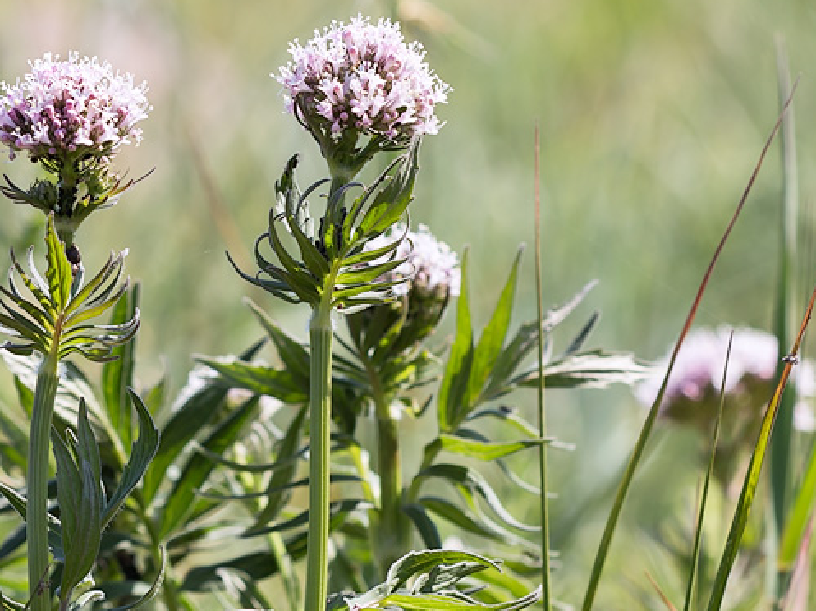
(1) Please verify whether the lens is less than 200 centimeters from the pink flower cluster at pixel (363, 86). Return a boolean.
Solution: true
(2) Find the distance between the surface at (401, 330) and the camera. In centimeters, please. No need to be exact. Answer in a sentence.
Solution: The range from the camera to the surface at (401, 330) is 82 centimeters.
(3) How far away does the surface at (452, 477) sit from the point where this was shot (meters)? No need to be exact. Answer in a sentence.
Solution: Seen from the camera, the surface at (452, 477) lies at a depth of 0.83 meters.
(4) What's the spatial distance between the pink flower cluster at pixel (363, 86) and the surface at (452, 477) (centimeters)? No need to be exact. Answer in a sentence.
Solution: Going straight from the pink flower cluster at pixel (363, 86) to the surface at (452, 477) covers 16 centimeters.
